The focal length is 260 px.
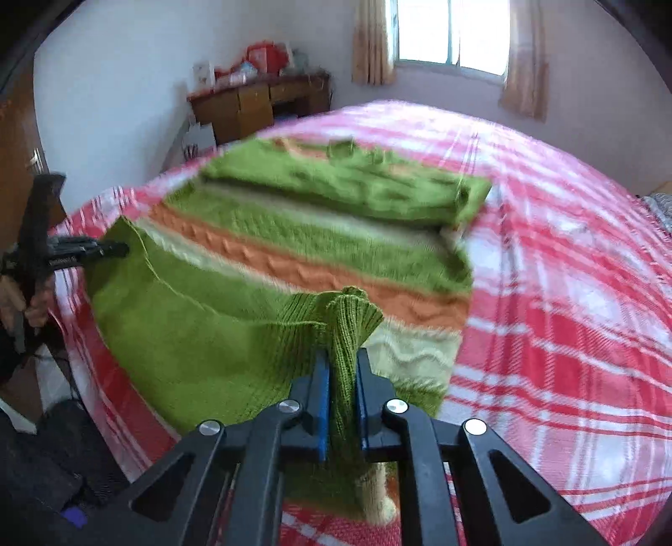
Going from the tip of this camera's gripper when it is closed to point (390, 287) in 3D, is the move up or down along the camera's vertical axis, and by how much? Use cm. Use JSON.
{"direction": "up", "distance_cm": 3.7}

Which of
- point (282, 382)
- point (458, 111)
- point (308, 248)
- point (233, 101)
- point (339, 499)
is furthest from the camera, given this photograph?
point (458, 111)

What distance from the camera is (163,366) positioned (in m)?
0.146

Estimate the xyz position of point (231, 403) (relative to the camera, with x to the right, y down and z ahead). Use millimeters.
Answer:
(-60, 64, 126)

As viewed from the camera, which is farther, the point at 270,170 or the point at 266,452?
the point at 270,170

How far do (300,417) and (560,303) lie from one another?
0.237m

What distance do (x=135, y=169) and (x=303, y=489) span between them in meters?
2.076

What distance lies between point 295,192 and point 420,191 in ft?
0.471

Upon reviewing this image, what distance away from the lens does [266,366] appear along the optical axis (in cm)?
13.6

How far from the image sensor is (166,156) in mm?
1446

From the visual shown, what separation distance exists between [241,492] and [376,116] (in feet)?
3.106

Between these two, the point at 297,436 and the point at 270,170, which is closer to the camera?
the point at 297,436

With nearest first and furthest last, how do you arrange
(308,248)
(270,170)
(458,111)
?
(308,248), (270,170), (458,111)

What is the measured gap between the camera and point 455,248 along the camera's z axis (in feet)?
0.682

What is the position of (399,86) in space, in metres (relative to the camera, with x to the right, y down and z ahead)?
(0.519, -1.718, 1.652)

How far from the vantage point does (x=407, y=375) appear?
0.143m

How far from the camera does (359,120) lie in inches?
26.12

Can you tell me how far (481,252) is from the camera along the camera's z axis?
8.69 inches

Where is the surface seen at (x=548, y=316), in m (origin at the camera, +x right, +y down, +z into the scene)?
(0.176, 0.023, 0.163)

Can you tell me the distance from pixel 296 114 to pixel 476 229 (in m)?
2.278

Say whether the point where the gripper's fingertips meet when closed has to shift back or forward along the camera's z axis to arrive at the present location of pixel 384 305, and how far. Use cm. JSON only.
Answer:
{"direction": "forward", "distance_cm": 4.9}

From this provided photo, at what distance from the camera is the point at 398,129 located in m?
0.593

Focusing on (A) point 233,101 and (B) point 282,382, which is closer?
(B) point 282,382

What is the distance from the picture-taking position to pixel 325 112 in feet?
6.643

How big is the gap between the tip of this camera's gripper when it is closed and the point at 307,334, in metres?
0.022

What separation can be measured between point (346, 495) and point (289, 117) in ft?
7.700

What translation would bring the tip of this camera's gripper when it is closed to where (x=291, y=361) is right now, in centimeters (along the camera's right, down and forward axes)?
(-2.6, 0.2, 0.3)
